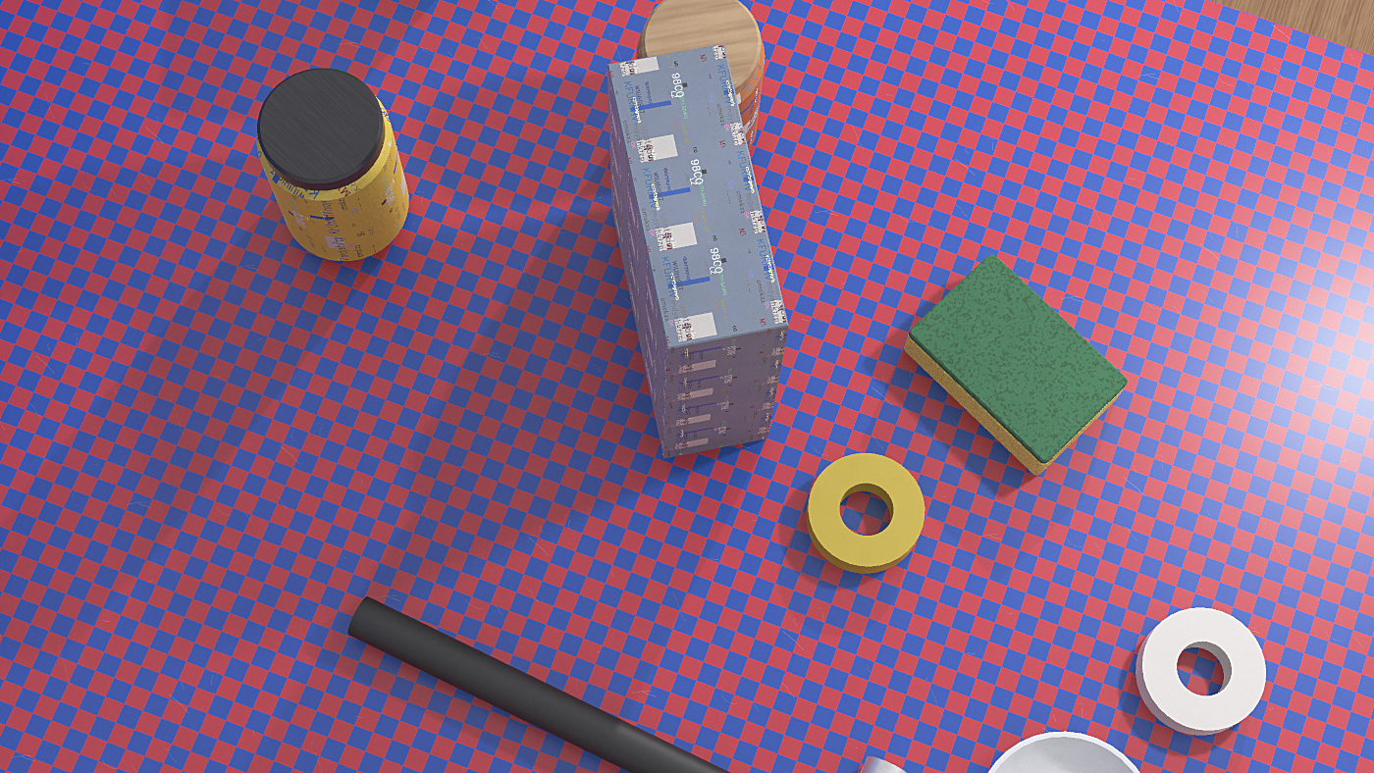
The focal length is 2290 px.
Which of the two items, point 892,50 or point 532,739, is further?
point 892,50

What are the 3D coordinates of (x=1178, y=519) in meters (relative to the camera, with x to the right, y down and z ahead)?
(0.294, 0.080, 1.373)

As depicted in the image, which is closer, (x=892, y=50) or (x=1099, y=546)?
(x=1099, y=546)

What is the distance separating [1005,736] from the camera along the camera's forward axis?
4.372 ft

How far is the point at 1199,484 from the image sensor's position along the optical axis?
4.526 feet

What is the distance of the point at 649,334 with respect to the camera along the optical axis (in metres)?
1.293

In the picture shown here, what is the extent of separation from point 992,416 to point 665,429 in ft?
0.650

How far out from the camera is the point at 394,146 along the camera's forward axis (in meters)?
1.333

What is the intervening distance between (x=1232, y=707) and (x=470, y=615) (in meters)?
0.445

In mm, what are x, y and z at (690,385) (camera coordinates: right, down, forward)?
(2, -1, 1243)

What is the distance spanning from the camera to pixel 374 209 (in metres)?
1.349

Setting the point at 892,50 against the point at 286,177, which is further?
the point at 892,50

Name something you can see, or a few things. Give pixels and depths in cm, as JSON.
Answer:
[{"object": "jar", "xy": [333, 164], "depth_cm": 129.4}, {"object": "sponge", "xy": [1014, 364], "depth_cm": 136.4}]

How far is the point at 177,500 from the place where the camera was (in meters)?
1.365

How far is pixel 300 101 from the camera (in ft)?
4.283

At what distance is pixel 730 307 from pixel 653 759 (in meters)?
0.282

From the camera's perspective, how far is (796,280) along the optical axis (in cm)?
141.3

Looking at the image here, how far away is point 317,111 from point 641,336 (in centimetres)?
23.2
